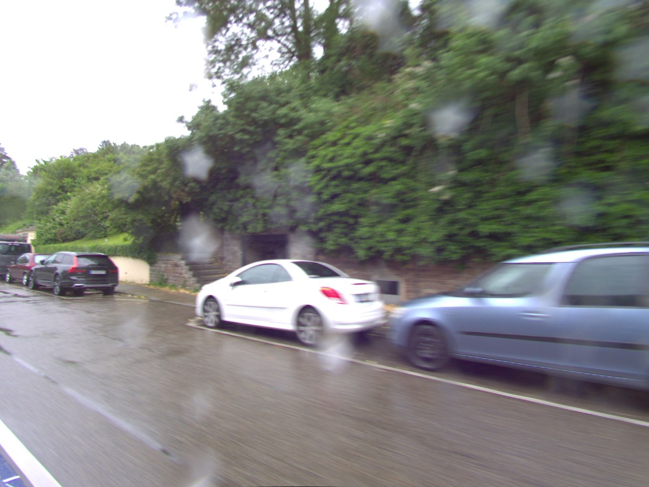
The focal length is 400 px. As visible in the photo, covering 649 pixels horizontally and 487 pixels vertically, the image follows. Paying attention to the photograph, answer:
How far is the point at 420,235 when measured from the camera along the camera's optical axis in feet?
32.4

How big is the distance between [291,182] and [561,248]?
22.4 feet

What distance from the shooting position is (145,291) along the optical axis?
16924mm

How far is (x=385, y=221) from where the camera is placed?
34.8ft

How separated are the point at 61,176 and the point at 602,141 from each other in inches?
1616

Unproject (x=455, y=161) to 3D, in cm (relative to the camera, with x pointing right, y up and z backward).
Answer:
(285, 174, -901)

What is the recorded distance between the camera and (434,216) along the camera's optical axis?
956 centimetres

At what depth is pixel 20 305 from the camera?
13.7 metres

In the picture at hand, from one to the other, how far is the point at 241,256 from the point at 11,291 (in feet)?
39.3

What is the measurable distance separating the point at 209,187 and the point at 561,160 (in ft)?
36.0

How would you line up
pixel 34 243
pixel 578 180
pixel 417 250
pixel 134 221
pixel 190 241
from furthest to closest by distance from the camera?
1. pixel 34 243
2. pixel 190 241
3. pixel 134 221
4. pixel 417 250
5. pixel 578 180

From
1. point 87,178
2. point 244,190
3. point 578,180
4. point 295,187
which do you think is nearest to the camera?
point 578,180

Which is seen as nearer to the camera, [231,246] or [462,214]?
[462,214]

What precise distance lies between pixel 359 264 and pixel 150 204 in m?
8.90

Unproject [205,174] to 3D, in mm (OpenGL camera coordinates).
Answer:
(-4423, 2505, -14820)

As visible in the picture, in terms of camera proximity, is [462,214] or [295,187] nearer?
[462,214]

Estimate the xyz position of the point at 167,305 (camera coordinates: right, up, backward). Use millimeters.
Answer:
(-5734, -2206, -14460)

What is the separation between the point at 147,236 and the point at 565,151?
15.5 metres

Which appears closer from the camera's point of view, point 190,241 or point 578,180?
point 578,180

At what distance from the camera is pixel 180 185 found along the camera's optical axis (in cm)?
1413

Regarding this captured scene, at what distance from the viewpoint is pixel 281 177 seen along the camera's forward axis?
12.4 metres

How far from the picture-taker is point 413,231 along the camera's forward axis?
10.1 meters

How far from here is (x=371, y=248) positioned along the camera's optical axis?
10.5 m
